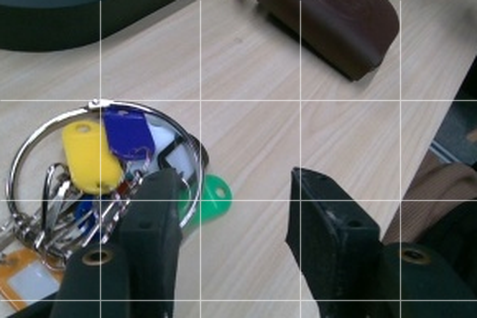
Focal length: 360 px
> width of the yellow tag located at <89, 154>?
Around 0.019 m, I'd say.
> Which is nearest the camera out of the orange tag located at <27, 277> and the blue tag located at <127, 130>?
The orange tag sits closer.
